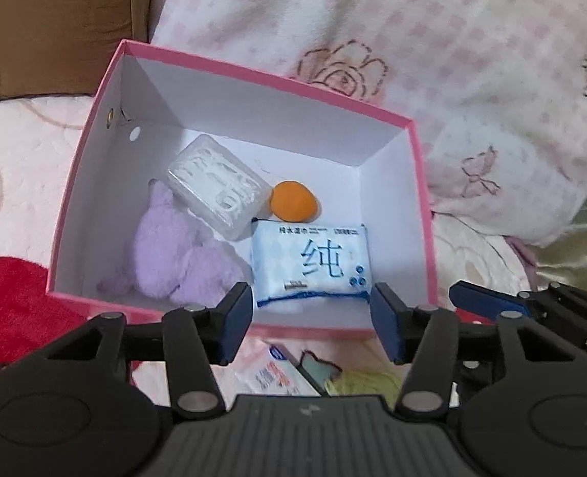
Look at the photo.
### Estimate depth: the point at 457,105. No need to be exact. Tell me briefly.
About 38 centimetres.

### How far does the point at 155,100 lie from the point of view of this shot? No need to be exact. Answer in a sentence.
It's roughly 33 centimetres from the lens.

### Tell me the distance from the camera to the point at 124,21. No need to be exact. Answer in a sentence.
Its depth is about 28 centimetres.

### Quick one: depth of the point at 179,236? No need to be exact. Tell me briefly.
Approximately 31 centimetres.

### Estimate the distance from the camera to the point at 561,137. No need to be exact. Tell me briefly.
39 centimetres or so.

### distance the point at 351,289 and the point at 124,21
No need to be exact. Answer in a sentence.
My estimate is 34 centimetres.

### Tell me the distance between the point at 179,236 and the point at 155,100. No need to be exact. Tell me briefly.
Roughly 14 centimetres in a straight line.

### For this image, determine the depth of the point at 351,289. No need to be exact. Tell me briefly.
37 centimetres, roughly.

